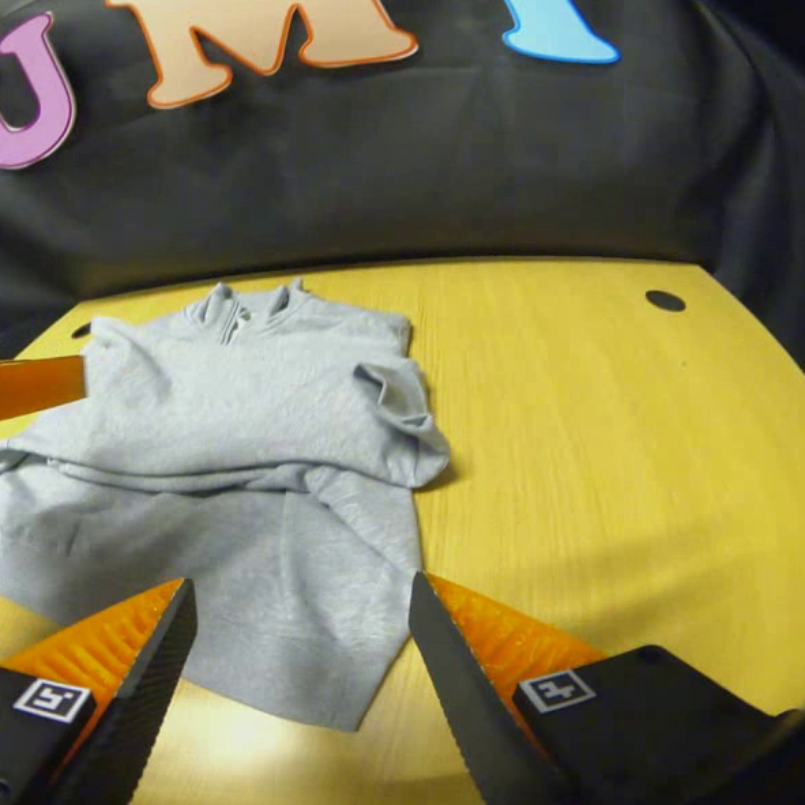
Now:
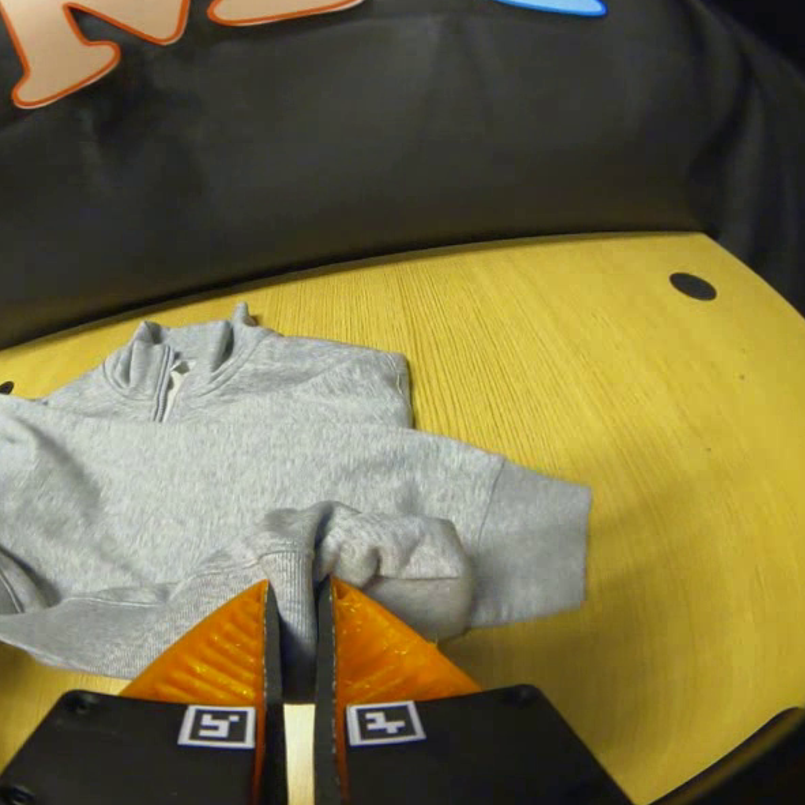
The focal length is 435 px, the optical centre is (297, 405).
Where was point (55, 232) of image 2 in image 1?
[157, 207]
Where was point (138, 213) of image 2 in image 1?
[227, 201]
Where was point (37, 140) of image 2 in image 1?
[158, 131]
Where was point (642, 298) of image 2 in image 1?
[612, 304]
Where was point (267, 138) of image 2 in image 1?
[334, 157]
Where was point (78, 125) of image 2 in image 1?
[191, 125]
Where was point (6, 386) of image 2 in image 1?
[89, 324]
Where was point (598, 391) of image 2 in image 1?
[551, 356]
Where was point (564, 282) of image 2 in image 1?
[550, 287]
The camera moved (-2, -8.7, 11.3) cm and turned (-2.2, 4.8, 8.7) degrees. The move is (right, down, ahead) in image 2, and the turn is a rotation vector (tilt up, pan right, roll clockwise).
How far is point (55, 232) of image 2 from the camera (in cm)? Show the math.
In image 1: (157, 207)
Lens distortion: too large to triangulate
Depth ≈ 41.5 cm
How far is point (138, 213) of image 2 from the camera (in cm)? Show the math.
In image 1: (227, 201)
Lens distortion: too large to triangulate
Depth ≈ 41.0 cm
